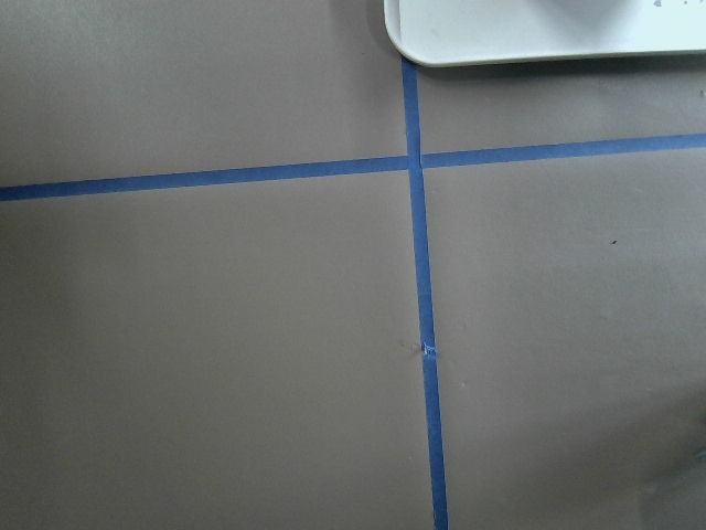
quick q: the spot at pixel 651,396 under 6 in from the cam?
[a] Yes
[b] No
b

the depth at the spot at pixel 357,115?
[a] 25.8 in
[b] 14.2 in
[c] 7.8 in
b

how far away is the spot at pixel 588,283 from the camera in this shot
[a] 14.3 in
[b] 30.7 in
a

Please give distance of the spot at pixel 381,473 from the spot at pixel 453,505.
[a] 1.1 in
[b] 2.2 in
b

